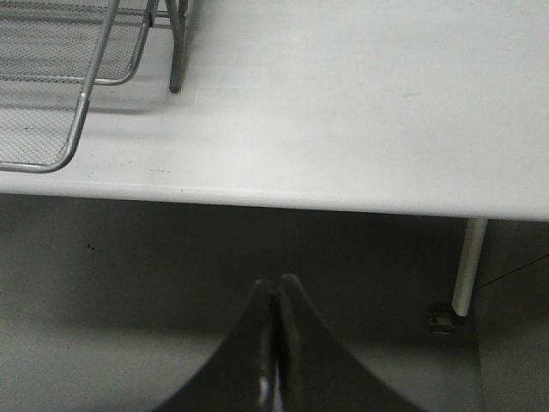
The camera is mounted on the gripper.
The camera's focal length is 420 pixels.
The surface at column 293, row 227 has a depth from the camera of 1.140 metres.
Looking at the surface at column 531, row 241 and the surface at column 492, row 135, the one further back is the surface at column 531, row 241.
Straight-line distance, the surface at column 492, row 135 to the surface at column 531, row 241: 0.396 metres.
